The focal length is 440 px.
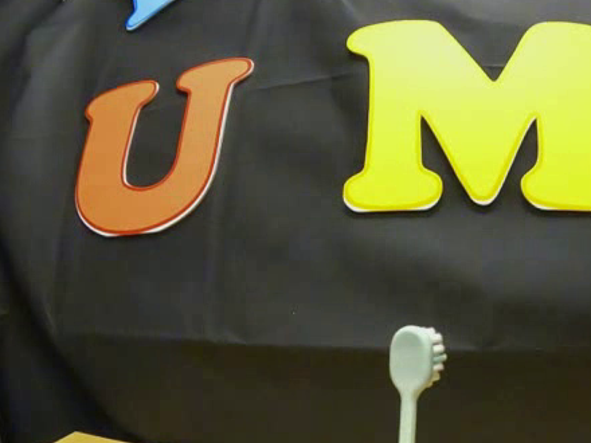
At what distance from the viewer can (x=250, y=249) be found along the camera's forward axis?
487 mm

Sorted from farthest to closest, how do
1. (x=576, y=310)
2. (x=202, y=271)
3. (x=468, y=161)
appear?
(x=202, y=271)
(x=468, y=161)
(x=576, y=310)

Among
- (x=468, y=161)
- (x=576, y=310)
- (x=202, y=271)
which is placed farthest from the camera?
(x=202, y=271)

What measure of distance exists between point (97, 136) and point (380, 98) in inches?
16.84

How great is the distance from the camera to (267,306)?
0.461 meters

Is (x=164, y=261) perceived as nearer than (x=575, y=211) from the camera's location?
No

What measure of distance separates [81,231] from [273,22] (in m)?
0.424

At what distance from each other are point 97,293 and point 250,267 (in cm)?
23.9

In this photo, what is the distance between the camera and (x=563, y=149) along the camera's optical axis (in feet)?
1.314

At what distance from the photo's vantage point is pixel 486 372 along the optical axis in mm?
374

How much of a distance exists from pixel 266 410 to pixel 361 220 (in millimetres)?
261

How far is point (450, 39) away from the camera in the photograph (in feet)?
1.555

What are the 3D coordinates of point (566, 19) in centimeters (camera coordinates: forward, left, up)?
(43.4, -31.3, 33.7)

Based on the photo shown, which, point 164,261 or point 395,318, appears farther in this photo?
point 164,261

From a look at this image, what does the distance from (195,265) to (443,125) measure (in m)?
0.334

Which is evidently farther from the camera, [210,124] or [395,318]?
[210,124]

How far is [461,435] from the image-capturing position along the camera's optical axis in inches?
14.66

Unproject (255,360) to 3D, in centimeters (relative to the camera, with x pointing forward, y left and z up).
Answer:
(45.0, 4.8, -16.9)

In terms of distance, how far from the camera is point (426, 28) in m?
0.487

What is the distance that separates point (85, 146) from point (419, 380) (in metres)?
0.652

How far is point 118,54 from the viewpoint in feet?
2.158

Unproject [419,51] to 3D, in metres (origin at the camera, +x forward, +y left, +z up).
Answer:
(0.483, -0.132, 0.246)

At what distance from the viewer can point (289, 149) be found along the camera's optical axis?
20.00 inches
